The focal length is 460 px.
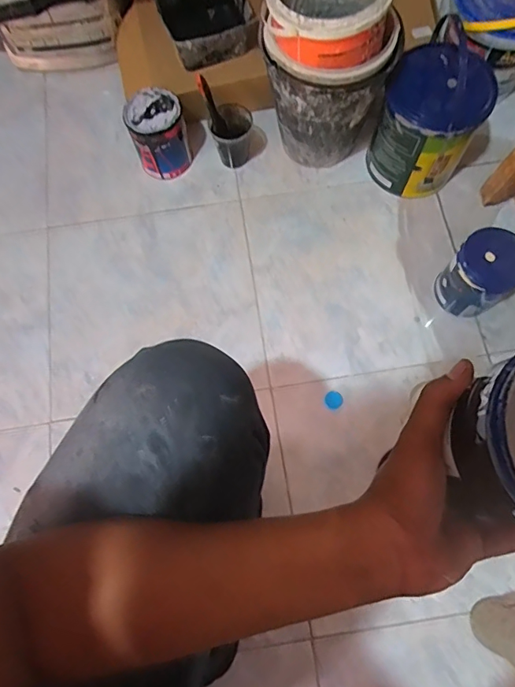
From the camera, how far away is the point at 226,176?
92.6cm

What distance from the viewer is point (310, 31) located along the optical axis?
2.079 ft

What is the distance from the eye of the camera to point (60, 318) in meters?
0.830

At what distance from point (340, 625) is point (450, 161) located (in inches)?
31.45

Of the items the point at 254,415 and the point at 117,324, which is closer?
the point at 254,415

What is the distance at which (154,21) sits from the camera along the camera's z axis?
786mm

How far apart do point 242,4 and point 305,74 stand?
27.6 centimetres

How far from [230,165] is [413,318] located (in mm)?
465

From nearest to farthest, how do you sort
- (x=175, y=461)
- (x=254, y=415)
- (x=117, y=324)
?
(x=175, y=461) < (x=254, y=415) < (x=117, y=324)

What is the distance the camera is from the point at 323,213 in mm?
916

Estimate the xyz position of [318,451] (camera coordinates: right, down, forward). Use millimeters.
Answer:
(102, 179, 773)

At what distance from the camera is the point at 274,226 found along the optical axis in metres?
0.903

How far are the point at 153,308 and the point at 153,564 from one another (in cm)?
58.3

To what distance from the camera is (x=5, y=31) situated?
83.2cm

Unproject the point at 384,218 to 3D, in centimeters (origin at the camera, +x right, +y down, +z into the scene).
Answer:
(24.8, -24.4, 90.5)

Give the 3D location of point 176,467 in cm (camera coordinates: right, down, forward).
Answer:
(-6.1, 9.4, 34.9)

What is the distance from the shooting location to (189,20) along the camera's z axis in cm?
88.0

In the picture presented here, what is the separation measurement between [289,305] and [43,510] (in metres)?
0.576

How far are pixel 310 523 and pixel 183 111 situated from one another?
2.587 ft

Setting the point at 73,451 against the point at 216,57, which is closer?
the point at 73,451

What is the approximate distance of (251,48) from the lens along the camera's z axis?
2.826 feet

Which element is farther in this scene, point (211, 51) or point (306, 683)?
point (211, 51)

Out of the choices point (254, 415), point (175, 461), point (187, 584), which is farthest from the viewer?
point (254, 415)
